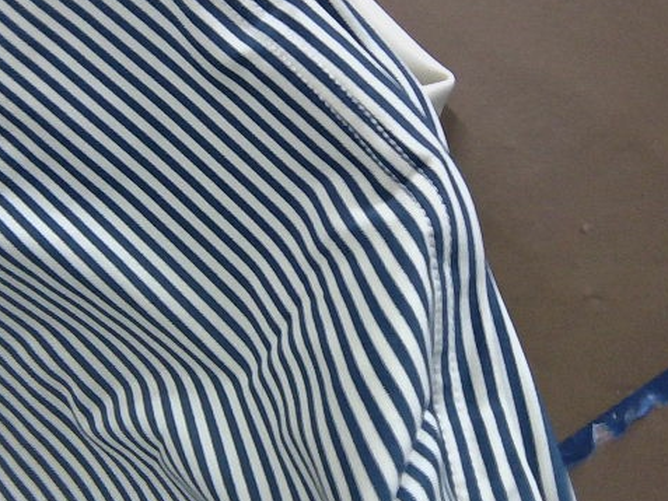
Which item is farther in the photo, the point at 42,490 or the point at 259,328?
the point at 42,490

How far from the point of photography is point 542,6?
0.214 m

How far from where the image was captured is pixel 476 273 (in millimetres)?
182

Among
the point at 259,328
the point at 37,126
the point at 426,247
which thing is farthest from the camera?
the point at 37,126

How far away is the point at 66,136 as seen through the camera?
22.6 centimetres

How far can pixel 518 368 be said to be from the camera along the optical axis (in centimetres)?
17.6

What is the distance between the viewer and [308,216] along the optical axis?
20.0cm

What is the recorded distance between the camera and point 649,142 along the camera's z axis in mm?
216

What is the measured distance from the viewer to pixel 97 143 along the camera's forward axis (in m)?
0.223

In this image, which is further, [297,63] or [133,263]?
[133,263]

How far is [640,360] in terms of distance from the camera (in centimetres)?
22.4

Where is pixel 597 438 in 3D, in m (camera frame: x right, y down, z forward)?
(0.090, 0.065, 0.228)

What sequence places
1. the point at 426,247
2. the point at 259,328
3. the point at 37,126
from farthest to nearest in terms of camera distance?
the point at 37,126 → the point at 259,328 → the point at 426,247

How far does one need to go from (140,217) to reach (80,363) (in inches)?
2.37

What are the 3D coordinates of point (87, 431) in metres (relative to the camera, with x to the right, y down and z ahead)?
(-0.092, 0.068, 0.239)

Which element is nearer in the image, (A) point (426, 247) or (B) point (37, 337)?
(A) point (426, 247)

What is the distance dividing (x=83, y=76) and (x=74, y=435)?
0.435 feet

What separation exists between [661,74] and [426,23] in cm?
7.8

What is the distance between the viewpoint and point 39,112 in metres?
0.227

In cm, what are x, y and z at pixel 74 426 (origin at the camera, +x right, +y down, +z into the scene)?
(-9.7, 6.6, 24.0)

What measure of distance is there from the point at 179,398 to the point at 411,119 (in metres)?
0.118

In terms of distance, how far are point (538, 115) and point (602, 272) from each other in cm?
5.7

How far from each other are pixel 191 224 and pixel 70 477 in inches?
4.43
